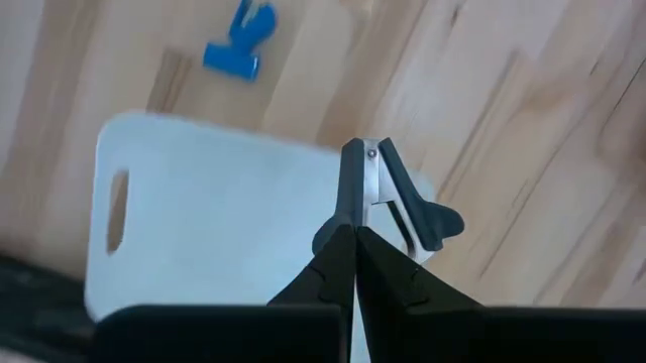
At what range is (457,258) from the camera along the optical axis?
287mm

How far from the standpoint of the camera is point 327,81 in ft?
0.830

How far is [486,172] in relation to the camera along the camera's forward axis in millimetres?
271

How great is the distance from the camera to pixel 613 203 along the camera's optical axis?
27.8cm

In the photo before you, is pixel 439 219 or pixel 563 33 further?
pixel 563 33

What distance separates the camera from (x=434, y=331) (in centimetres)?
4.7

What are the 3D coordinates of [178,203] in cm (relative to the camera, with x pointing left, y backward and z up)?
(11.9, -26.5, -1.6)

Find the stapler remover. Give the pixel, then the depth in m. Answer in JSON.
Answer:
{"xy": [389, 192], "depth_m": 0.134}

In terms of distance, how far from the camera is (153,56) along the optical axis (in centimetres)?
24.7

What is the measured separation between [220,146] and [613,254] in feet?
1.153

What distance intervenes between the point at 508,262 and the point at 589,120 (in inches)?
5.29

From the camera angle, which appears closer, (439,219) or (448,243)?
(439,219)

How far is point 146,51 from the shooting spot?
9.68 inches

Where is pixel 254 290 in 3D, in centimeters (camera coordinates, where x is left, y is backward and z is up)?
(6.0, -28.2, -9.2)

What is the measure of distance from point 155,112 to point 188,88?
0.032m

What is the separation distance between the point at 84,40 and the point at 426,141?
10.75 inches

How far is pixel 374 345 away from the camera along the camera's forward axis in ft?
0.259

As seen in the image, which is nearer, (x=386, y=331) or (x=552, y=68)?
(x=386, y=331)
